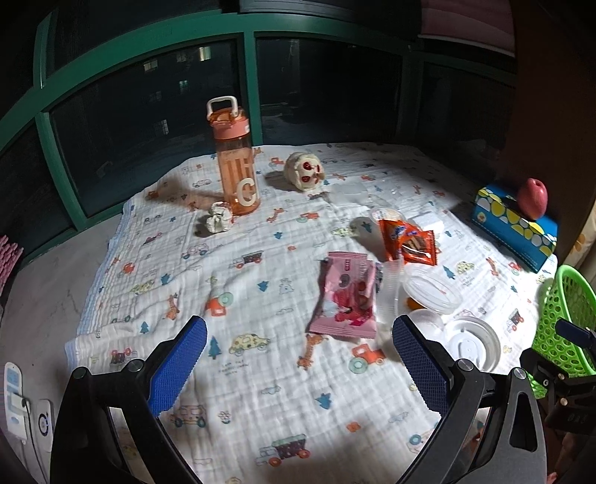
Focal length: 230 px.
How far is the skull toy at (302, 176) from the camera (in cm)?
51.3
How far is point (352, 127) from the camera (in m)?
0.706
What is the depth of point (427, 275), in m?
0.321
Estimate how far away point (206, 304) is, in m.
0.297
